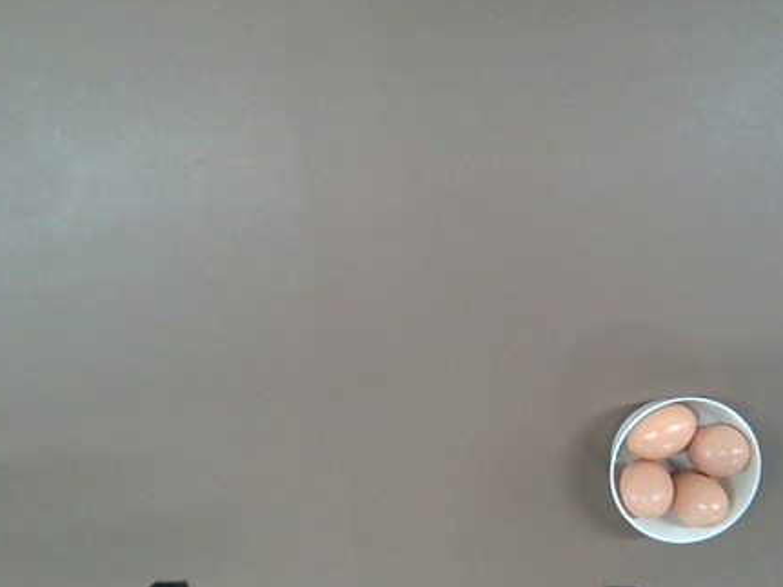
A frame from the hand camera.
Q: To grasp the orange-brown egg at 665,429, what opening width is needed, in m?
A: around 0.037 m
Q: is the bowl over 0.25 m wide
Return a boolean.
A: false
Q: distance from camera to the bowl, in m?
A: around 0.554 m
Q: For the log: distance between the orange-brown egg at 665,429 and the bowl at 742,487, in m?
A: around 0.079 m
Q: Tell me the actual length of the orange-brown egg at 665,429. Use m.
A: around 0.055 m
Q: How far does the orange-brown egg at 665,429 lie from the point of view of this shot, in m?
A: around 0.548 m
